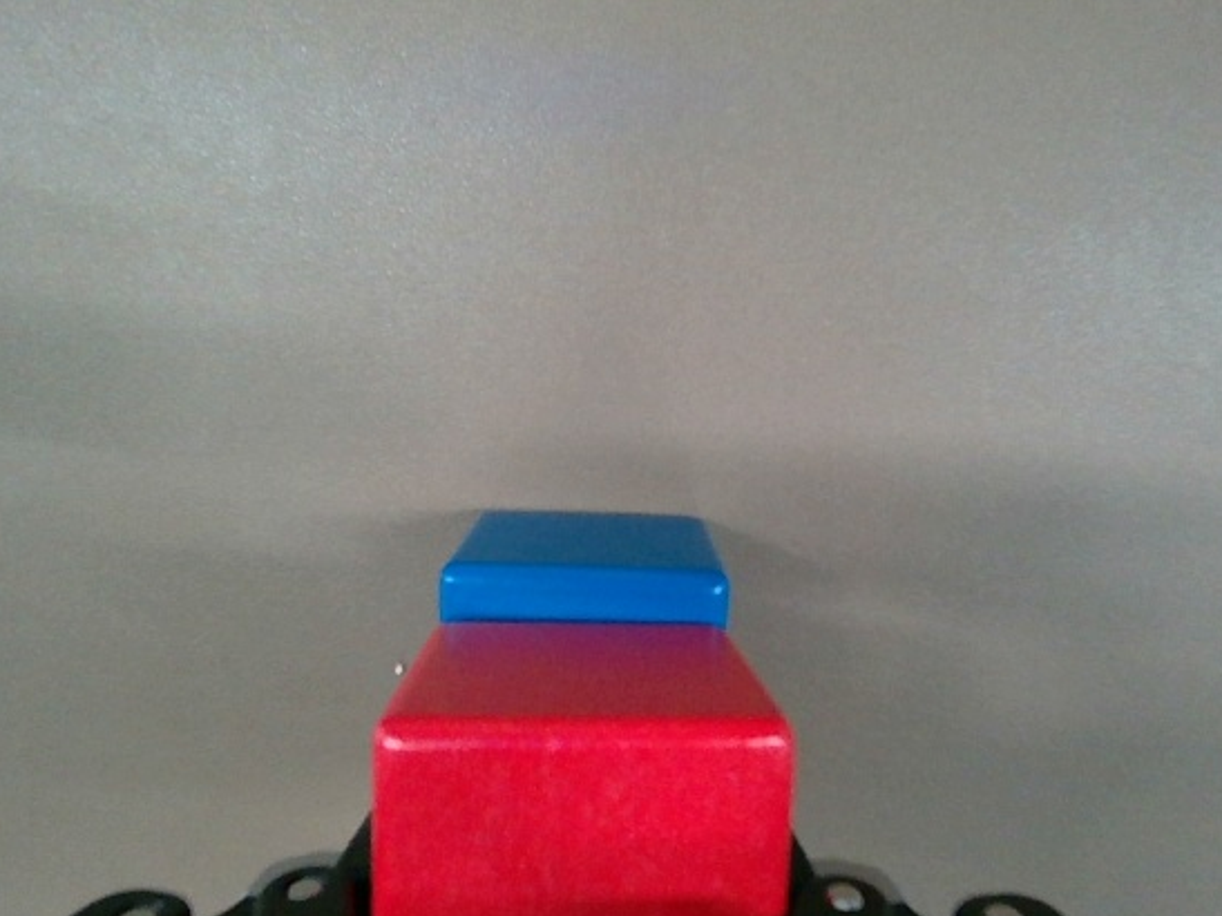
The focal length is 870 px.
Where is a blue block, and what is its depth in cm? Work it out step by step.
Location: (523, 566)
Opposite edges: (445, 566), (722, 570)
Size in pixels = √((722 − 445)² + (570 − 566)²) = 277 px
Actual size ≈ 4.8 cm
Distance from the camera = focal length × actual size / size in pixels = 870 × 4.8 / 277 = 15.1 cm
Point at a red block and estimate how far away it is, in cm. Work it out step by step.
Location: (584, 783)
Opposite edges: (374, 828), (789, 828)
Size in pixels = 789 − 374 = 415 px
Actual size ≈ 5.1 cm
Distance from the camera = focal length × actual size / size in pixels = 870 × 5.1 / 415 = 10.7 cm
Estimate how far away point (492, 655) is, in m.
0.128
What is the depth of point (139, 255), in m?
0.180
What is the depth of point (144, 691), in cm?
19.7
